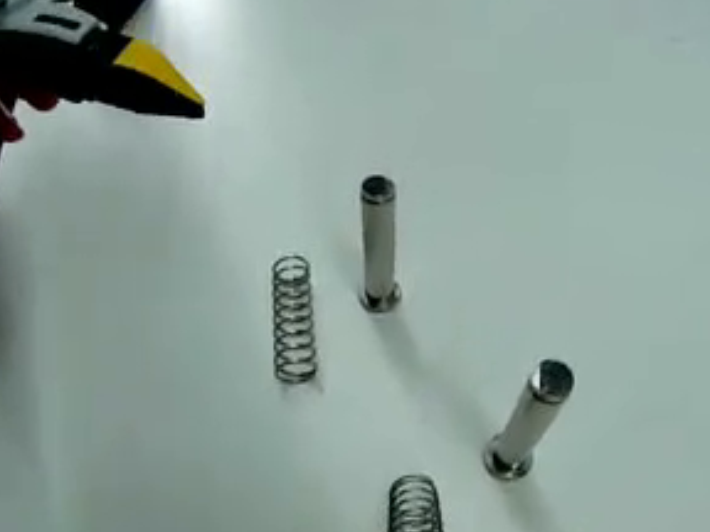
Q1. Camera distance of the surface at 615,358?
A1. 19cm

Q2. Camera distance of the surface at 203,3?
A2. 46cm

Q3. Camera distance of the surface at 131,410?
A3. 18cm

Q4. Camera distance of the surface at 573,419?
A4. 17cm

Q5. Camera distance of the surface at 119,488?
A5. 16cm

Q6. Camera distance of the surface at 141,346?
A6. 20cm

